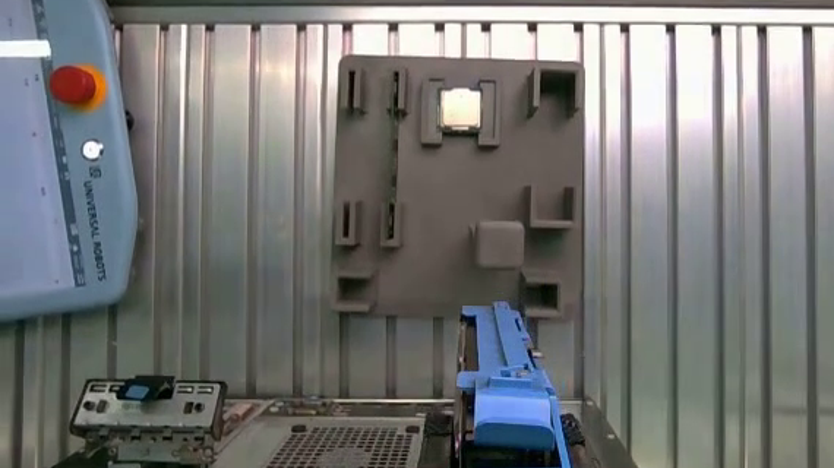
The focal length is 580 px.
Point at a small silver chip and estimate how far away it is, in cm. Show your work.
Pixel: (463, 110)
Endpoints: (460, 88), (460, 130)
Size in the image = 130 - 88 = 42 px
Real size ≈ 3.5 cm
Distance = focal length * real size / size in the image = 580 * 3.5 / 42 = 48.3 cm
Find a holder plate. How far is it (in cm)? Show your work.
Pixel: (457, 231)
Endpoints: (456, 309), (460, 59)
Size in the image = sqrt((460 - 456)^2 + (309 - 59)^2) = 250 px
Real size ≈ 20.8 cm
Distance = focal length * real size / size in the image = 580 * 20.8 / 250 = 48.3 cm
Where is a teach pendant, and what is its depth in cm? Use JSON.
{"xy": [51, 132], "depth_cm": 45.4}
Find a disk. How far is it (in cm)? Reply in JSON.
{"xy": [504, 401], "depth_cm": 13.0}
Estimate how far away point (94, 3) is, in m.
0.453
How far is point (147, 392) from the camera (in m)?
0.349
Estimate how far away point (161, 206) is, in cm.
48.9
